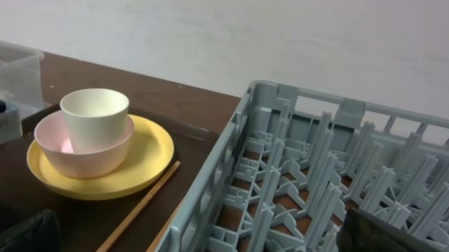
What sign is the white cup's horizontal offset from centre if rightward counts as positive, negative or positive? negative
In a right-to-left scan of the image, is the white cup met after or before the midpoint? after
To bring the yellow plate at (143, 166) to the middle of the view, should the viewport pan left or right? left
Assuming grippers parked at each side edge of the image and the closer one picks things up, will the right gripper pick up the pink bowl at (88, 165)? no
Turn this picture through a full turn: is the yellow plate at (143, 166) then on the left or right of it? left
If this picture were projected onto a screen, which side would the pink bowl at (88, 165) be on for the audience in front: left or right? left
